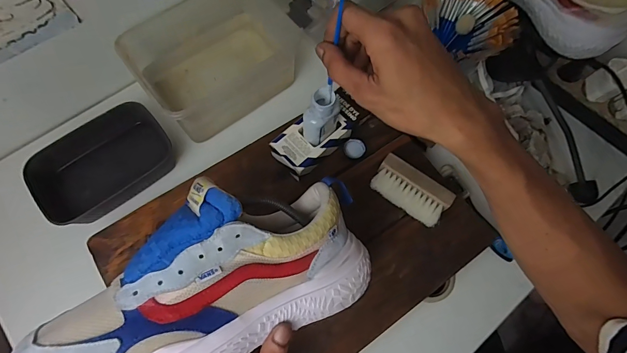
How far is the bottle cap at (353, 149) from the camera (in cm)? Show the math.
Edge pixels: (343, 149), (366, 149)
True size across the line of sight ≈ 3.0 cm
Size in the image = 366 - 343 = 23 px
Focal length ≈ 350 px
Distance = focal length · true size / size in the image = 350 · 3.0 / 23 = 45.7 cm
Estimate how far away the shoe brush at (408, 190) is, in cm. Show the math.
Edge pixels: (380, 164), (447, 209)
True size across the line of sight ≈ 10.0 cm
Size in the image = √((447 - 380)² + (209 - 164)²) = 81 px
Distance = focal length · true size / size in the image = 350 · 10.0 / 81 = 43.2 cm
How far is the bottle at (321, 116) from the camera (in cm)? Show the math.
Edge pixels: (329, 85), (314, 146)
True size across the line of sight ≈ 7.6 cm
Size in the image = √((329 - 314)² + (146 - 85)²) = 63 px
Distance = focal length · true size / size in the image = 350 · 7.6 / 63 = 42.2 cm
